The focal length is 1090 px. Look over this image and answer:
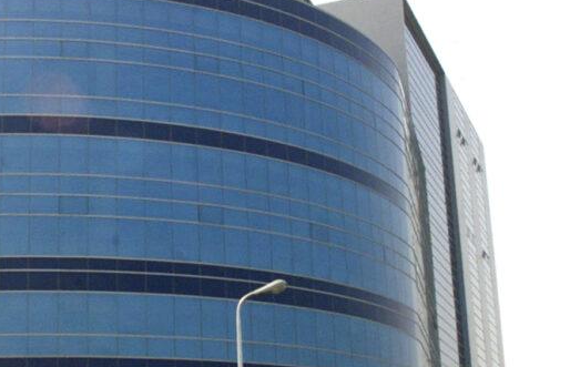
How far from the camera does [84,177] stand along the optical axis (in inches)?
1759

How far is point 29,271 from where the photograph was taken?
42.9 m

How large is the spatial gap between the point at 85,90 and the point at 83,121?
4.60ft

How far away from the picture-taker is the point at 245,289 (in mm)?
46524

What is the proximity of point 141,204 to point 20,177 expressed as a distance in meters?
5.08

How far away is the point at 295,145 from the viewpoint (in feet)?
165

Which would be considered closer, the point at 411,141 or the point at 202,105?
the point at 202,105

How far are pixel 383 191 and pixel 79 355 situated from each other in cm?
1947

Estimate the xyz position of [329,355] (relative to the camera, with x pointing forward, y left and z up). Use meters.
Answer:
(48.30, -1.97, -7.62)

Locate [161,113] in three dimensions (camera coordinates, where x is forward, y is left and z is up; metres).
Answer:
(46.87, 5.34, 3.01)

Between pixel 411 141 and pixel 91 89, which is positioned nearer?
pixel 91 89

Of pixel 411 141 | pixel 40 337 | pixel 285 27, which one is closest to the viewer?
pixel 40 337

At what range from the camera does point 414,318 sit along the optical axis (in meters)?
56.8

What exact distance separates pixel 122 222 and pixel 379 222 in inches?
593

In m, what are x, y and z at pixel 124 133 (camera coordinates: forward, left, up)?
(45.93, 6.79, 2.11)

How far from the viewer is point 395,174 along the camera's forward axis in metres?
57.5

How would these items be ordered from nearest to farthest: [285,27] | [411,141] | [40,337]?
[40,337], [285,27], [411,141]

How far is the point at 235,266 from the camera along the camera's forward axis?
46278 mm

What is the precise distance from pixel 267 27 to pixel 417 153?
3087 cm

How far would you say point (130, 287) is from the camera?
1725 inches

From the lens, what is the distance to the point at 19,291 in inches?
1678

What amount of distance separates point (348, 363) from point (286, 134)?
10755 millimetres
